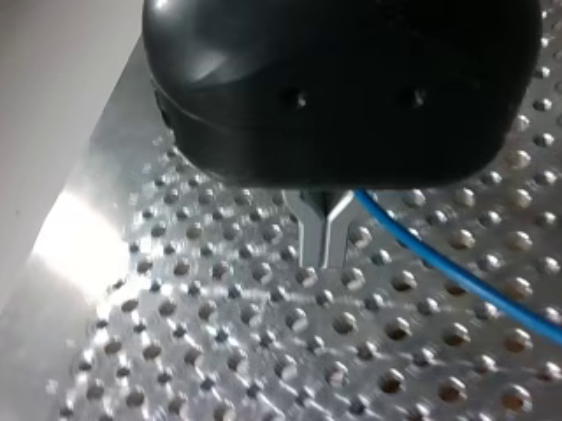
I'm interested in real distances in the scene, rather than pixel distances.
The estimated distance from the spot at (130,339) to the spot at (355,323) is 9.8 cm.
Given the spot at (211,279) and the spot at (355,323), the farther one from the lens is the spot at (211,279).
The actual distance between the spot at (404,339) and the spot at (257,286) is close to 6.5 cm.
